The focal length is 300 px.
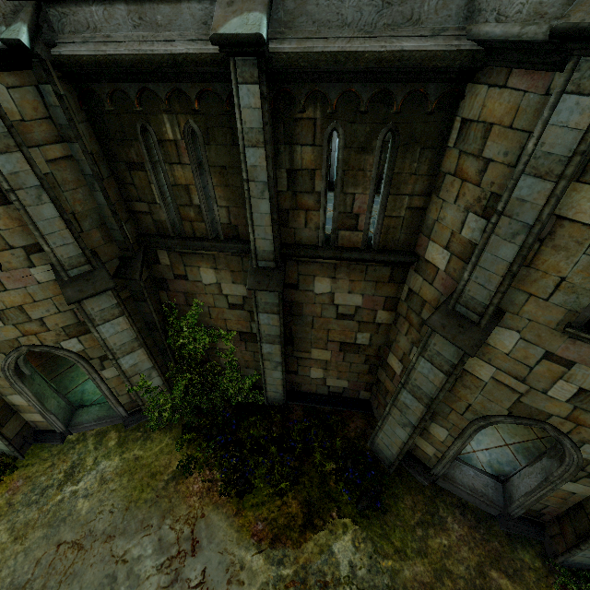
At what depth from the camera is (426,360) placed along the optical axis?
6.38 metres

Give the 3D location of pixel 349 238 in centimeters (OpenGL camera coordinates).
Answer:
(124, 129, -669)

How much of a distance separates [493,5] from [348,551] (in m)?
10.7

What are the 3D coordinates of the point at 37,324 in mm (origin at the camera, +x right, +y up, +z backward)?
(-6196, -698, -7094)

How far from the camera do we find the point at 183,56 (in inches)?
182

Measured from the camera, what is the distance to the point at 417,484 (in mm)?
8617

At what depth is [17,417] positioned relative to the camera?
8.91 meters

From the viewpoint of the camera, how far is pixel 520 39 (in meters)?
3.52

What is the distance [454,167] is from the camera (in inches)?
202

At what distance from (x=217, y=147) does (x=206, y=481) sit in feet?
28.8

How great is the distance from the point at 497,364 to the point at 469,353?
37.3 inches

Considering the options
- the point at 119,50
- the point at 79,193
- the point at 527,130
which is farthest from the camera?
the point at 79,193

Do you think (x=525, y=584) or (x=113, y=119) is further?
(x=525, y=584)

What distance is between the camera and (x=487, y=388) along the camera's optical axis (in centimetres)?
612

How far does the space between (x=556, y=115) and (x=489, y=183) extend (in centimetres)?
123

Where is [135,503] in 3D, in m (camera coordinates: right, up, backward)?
(-4.39, -5.76, -8.14)

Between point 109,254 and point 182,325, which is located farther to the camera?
point 182,325

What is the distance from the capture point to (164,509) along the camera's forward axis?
8.04m

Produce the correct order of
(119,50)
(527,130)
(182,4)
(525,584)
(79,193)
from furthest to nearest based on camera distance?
1. (525,584)
2. (79,193)
3. (119,50)
4. (182,4)
5. (527,130)

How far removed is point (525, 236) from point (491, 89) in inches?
85.0

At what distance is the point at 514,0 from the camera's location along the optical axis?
11.5 feet

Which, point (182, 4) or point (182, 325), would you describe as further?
point (182, 325)

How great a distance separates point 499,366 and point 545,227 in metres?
2.83
